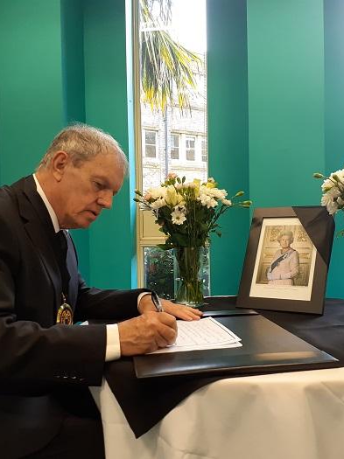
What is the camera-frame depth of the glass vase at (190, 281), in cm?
154.5
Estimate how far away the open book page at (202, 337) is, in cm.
105.2
